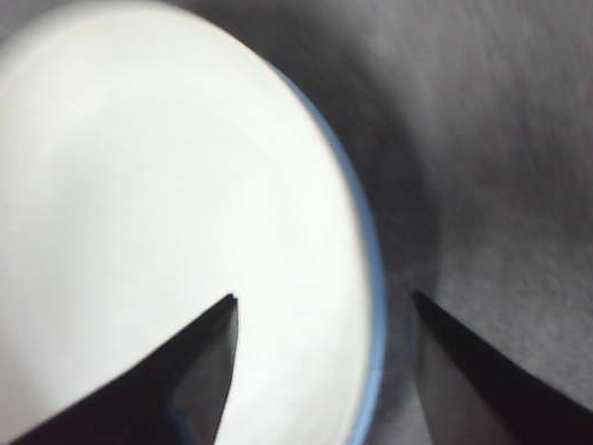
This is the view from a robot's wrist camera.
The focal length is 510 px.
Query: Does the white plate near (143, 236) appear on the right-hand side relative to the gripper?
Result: no
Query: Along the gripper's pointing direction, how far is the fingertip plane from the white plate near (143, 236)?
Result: 8.9 centimeters
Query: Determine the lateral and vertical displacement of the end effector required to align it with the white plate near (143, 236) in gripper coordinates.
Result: left 7.5 centimeters, down 2.5 centimeters
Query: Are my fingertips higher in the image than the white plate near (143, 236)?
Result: no
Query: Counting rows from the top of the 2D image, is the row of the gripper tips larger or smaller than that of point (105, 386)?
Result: smaller
